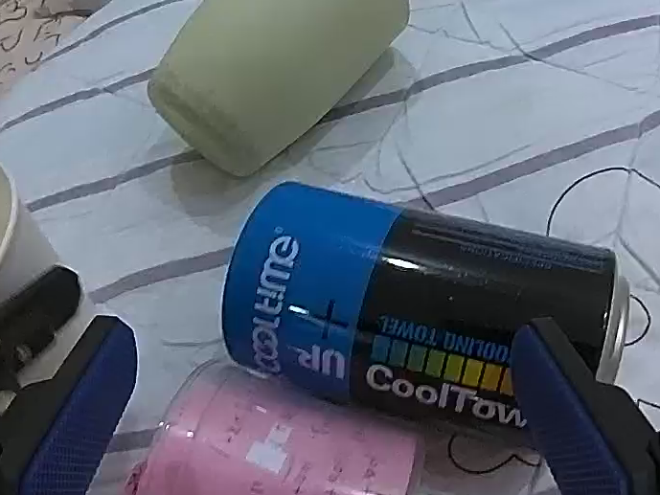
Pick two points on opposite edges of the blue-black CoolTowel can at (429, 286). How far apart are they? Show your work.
True span ≈ 5.8 cm
Edges: (402, 417), (445, 215)
Apparent span = √((445 − 402)² + (417 − 215)²) = 207 px
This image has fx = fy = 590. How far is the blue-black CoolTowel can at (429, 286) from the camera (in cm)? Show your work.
Distance from the camera = focal length × true span / apparent span = 590 × 5.8 / 207 = 16.5 cm
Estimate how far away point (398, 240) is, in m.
0.16
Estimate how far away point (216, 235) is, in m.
0.24
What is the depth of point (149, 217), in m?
0.26
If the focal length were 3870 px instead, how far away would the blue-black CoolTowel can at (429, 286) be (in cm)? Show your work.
Distance from the camera = focal length × true span / apparent span = 3870 × 5.8 / 207 = 108.4 cm
